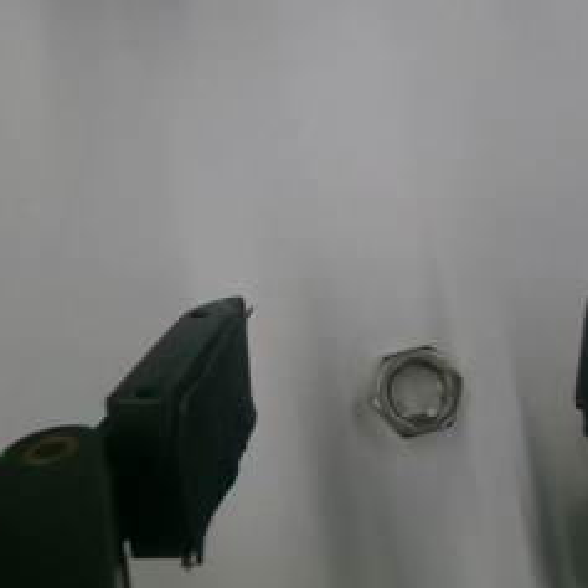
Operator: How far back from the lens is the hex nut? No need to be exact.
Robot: 5 in or so.
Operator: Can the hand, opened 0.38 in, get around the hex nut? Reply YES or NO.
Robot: NO.
